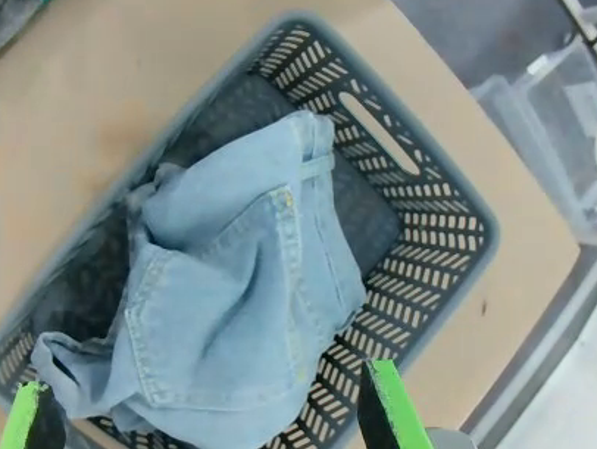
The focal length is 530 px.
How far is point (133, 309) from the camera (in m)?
0.301
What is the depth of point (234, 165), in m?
0.303
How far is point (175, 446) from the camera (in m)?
0.412
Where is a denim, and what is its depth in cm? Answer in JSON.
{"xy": [243, 287], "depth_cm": 30.5}
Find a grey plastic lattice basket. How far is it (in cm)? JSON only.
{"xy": [419, 231], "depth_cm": 44.5}
